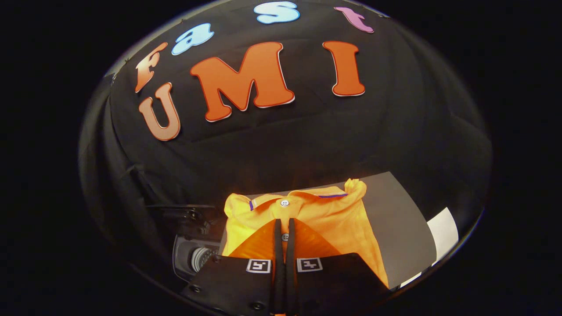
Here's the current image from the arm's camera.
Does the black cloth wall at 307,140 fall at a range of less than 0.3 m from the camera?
No.
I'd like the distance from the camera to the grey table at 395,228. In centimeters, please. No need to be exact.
Approximately 17 cm.
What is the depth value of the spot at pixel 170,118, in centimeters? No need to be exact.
Approximately 49 cm.
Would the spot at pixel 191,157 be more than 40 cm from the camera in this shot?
Yes.
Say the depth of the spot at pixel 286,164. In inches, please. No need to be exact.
Approximately 27 in.
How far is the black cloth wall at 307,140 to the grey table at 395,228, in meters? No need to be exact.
Approximately 0.52 m.
